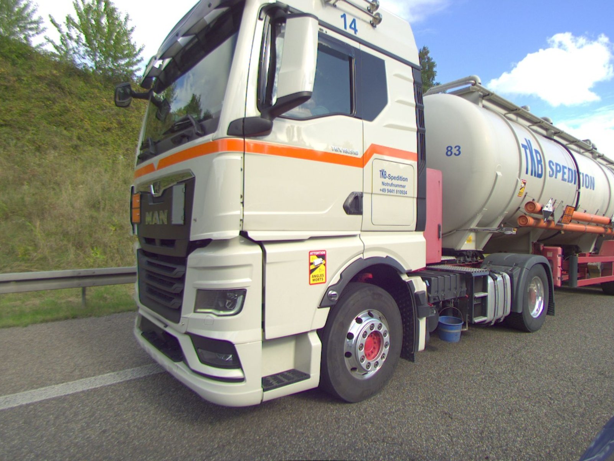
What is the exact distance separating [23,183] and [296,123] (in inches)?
501

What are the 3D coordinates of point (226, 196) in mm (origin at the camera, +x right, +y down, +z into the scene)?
(-535, -218, 2552)

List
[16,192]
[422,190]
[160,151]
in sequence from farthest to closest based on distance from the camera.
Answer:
[16,192] > [422,190] > [160,151]

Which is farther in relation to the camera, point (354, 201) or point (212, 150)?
point (354, 201)

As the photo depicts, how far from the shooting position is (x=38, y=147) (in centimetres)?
1404

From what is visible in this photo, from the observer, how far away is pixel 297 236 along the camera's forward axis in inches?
110

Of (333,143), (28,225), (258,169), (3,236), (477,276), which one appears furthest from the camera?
(28,225)

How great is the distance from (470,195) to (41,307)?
8.66 metres

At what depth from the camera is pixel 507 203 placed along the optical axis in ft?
18.2

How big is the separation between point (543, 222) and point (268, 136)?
5112 millimetres

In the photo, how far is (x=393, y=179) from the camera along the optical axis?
11.3ft

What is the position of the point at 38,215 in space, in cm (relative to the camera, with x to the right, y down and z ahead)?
(-761, -42, 1107)

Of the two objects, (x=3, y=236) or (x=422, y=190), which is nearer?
(x=422, y=190)

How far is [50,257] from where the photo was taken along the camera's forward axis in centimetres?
990

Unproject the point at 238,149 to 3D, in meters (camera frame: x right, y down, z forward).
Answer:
(-0.46, -0.52, 2.58)

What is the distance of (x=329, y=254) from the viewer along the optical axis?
2.94 meters

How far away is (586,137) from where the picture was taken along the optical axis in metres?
8.71

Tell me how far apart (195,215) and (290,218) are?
67cm

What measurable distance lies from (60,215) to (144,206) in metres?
9.22

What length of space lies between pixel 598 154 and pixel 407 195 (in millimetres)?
8811

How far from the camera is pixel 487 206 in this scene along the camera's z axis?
208 inches

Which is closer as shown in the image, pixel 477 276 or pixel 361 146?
pixel 361 146

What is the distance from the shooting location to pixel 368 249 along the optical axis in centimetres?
324
